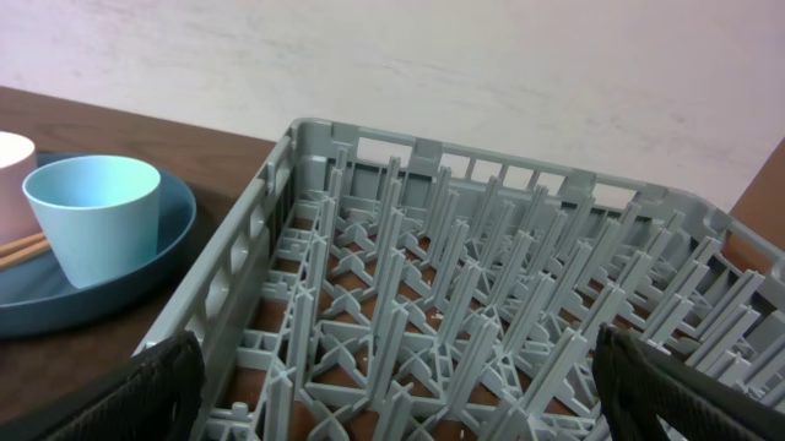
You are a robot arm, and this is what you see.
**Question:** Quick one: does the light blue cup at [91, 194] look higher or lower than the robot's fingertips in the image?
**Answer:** In the image, the light blue cup at [91, 194] appears higher than the robot's fingertips.

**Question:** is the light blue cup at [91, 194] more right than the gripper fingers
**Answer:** no

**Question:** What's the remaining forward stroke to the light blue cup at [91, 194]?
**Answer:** Around 7.8 in to go.

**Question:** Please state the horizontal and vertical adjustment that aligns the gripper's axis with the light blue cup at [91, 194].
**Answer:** The gripper should go 8.7 in left and 1.3 in down.

